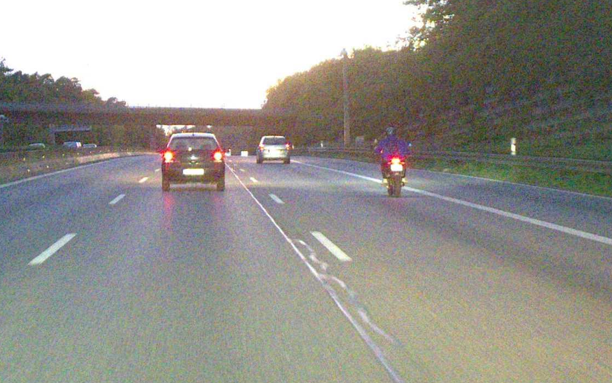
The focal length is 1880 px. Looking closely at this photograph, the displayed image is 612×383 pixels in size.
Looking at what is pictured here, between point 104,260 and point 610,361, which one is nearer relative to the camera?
point 610,361

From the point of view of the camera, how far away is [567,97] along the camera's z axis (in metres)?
77.4

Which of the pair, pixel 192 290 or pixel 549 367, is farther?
pixel 192 290

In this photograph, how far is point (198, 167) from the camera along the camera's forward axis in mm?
45267

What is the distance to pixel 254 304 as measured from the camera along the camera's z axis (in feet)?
52.6

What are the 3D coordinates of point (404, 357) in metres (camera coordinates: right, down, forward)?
(0.64, 1.08, 12.34)

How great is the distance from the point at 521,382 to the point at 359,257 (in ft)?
34.3

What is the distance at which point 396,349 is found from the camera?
1284 cm

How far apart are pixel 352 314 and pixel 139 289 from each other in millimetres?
2909

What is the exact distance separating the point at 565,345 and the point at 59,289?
586 cm

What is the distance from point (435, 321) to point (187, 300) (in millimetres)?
2587

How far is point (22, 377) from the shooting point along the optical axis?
11.2 m

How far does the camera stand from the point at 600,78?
70329 millimetres

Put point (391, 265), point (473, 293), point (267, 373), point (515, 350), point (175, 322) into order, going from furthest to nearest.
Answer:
point (391, 265) > point (473, 293) > point (175, 322) > point (515, 350) > point (267, 373)

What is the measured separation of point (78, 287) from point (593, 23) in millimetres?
60076

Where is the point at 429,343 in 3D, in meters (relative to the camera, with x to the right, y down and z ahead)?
(0.85, 1.05, 13.12)

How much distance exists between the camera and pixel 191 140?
45.8 metres

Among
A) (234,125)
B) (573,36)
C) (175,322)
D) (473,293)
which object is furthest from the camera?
(573,36)

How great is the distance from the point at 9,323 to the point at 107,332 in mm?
921

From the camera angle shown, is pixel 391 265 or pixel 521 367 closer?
pixel 521 367

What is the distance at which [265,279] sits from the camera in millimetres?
18314

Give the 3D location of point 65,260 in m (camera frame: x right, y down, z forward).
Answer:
(-2.67, 0.76, 20.80)

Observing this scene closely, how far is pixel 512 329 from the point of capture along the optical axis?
14.2 metres
